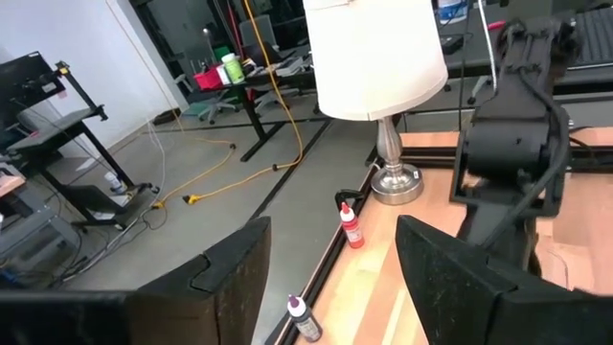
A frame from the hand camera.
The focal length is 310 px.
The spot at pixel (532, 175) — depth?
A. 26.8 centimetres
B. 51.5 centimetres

A. 26.8 centimetres

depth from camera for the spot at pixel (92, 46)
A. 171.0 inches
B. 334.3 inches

A. 171.0 inches

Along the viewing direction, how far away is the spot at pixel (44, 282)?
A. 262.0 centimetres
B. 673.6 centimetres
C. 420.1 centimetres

A. 262.0 centimetres

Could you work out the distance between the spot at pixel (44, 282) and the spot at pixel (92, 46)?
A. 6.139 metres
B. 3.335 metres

B. 3.335 metres

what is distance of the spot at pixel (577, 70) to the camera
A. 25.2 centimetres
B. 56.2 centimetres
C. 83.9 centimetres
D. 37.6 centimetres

C. 83.9 centimetres

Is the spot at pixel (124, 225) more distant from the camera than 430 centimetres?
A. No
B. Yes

A. No

